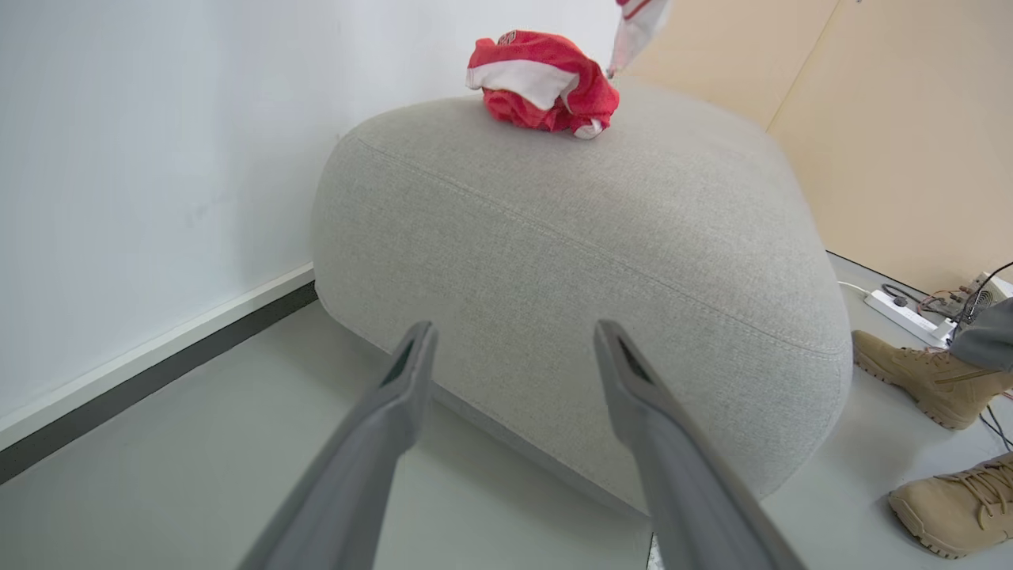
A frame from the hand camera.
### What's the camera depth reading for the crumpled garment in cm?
35.1 cm

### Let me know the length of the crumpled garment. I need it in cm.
16.1 cm

